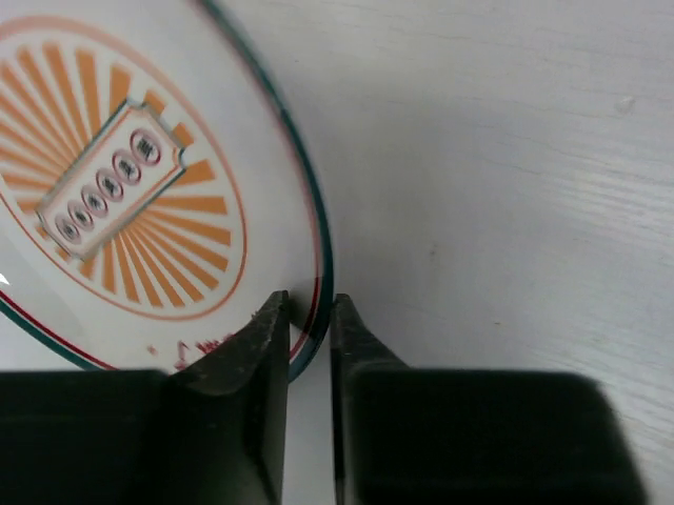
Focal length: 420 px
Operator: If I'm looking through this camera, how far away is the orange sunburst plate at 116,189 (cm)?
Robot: roughly 15.9 centimetres
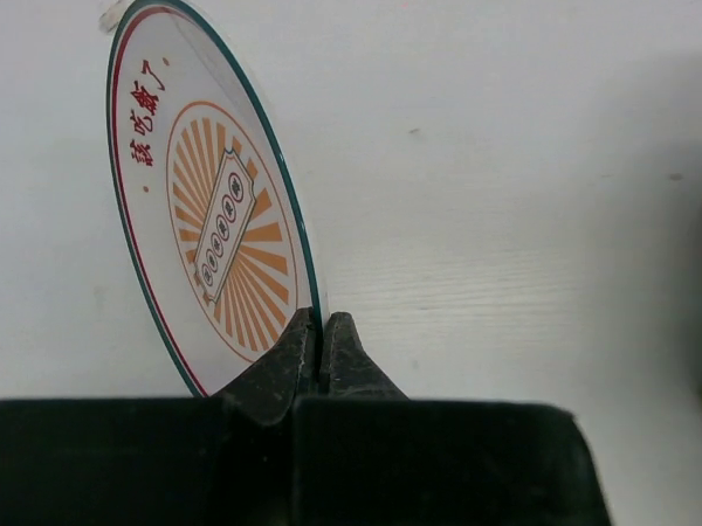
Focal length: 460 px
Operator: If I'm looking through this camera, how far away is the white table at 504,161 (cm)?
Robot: roughly 34.9 centimetres
